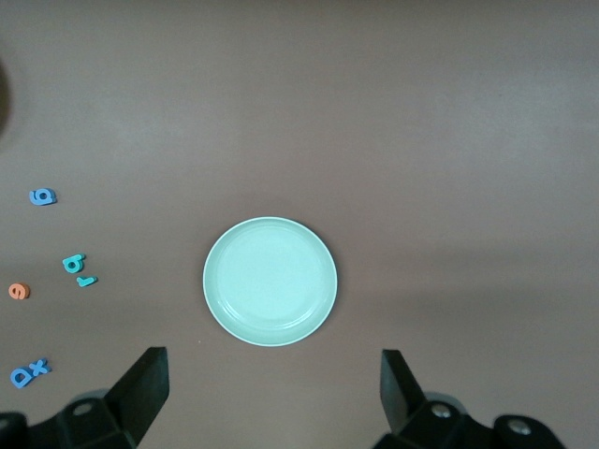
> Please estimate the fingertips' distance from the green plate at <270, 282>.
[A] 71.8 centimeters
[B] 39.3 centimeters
[B]
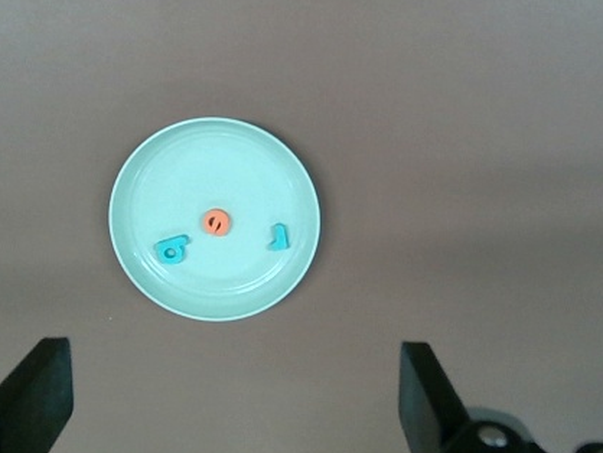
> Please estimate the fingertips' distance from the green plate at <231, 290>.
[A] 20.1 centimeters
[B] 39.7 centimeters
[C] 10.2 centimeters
[B]
